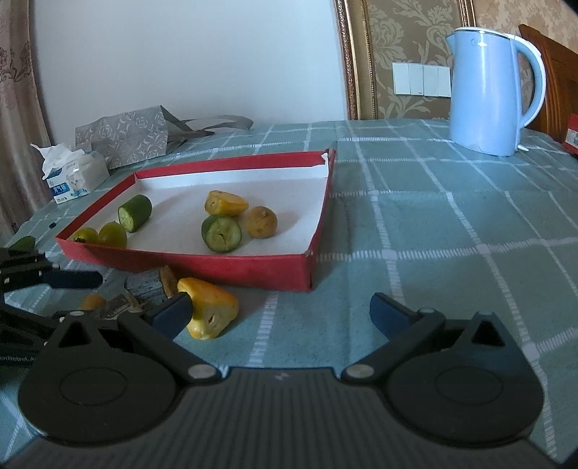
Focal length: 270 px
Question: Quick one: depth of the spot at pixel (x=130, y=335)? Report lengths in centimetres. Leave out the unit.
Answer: 7.0

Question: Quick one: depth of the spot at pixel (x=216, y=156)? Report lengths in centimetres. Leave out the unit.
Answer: 48.7

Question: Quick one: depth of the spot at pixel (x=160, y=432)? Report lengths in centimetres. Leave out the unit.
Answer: 3.5

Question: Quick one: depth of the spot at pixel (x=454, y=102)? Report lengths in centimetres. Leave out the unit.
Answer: 38.7

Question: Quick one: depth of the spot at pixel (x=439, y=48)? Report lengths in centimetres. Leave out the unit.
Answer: 50.6

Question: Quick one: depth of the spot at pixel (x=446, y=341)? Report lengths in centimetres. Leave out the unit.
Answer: 7.3

